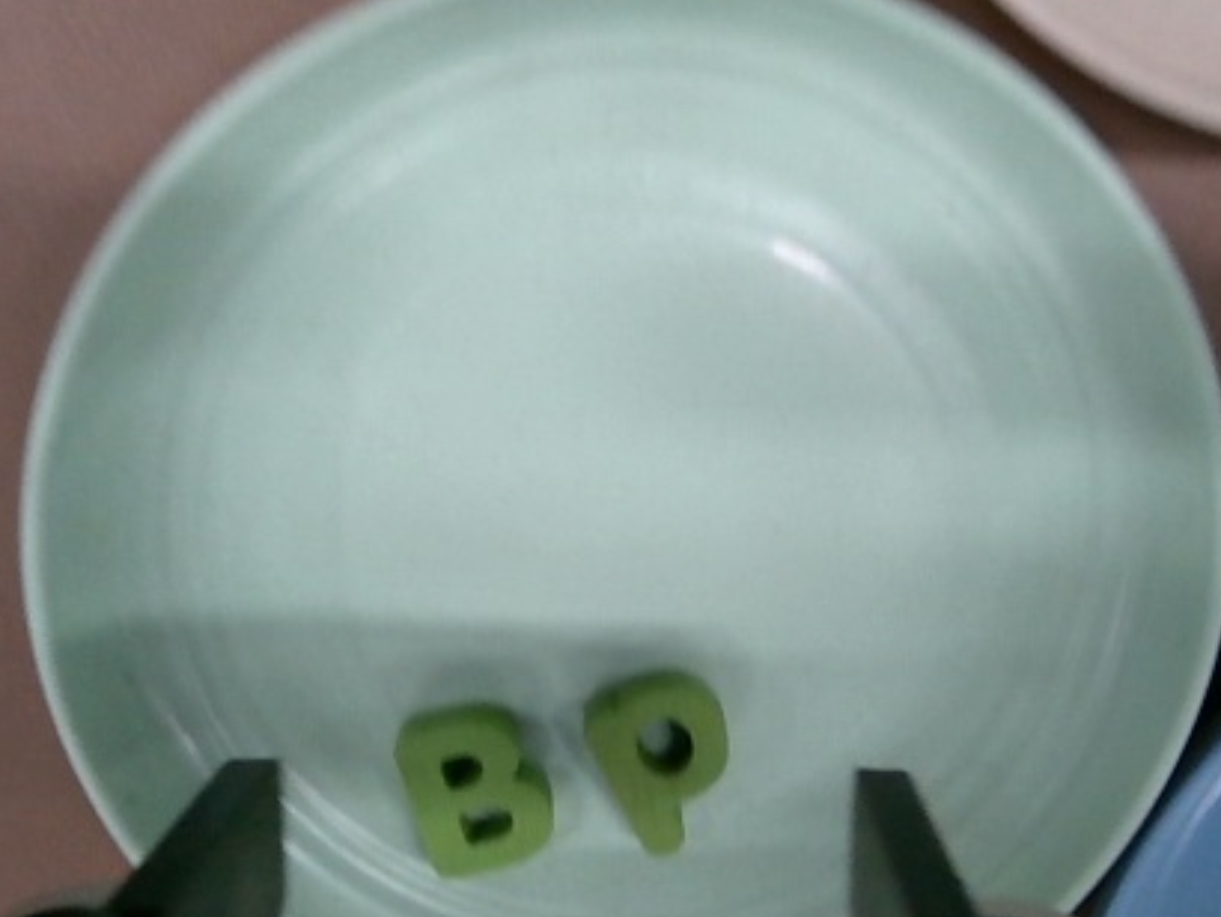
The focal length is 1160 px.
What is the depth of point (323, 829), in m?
0.213
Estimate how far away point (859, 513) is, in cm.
21.0
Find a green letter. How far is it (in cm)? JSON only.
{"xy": [483, 799], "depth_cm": 20.9}
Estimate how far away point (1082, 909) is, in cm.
22.1
